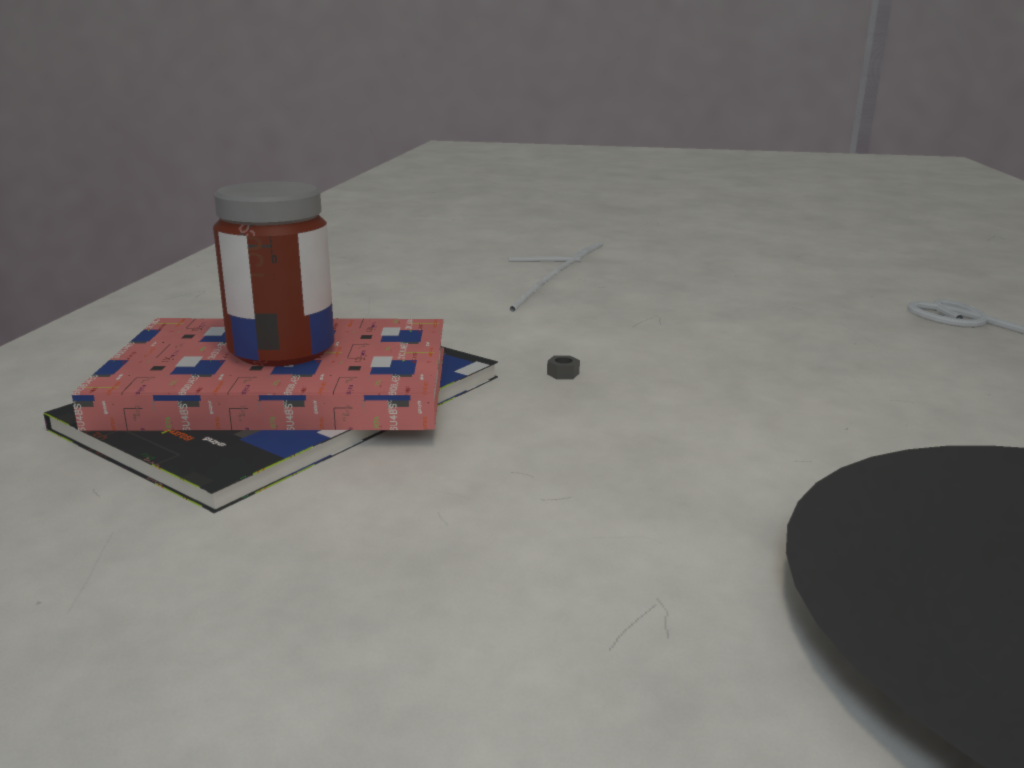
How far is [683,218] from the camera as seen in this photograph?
110.3cm

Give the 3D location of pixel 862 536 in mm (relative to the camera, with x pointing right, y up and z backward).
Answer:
(153, -67, -383)

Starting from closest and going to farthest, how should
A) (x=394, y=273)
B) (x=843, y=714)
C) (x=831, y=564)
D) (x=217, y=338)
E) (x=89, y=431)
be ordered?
(x=843, y=714) < (x=831, y=564) < (x=89, y=431) < (x=217, y=338) < (x=394, y=273)

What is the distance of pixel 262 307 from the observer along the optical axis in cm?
48.8

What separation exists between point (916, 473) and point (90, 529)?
0.394 m

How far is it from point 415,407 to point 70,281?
2.875 m

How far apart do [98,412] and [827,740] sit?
388 millimetres

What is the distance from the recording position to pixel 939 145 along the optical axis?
9.911 ft

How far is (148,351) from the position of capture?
528 mm

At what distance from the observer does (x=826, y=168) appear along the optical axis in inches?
60.48

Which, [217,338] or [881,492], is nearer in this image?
[881,492]

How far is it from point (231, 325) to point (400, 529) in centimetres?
17.5

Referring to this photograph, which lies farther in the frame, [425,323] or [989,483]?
[425,323]

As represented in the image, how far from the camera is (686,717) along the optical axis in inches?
11.70

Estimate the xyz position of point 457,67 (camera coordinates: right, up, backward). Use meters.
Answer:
(-0.174, 1.010, -2.795)

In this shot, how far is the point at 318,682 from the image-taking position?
0.311 m

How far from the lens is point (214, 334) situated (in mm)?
559
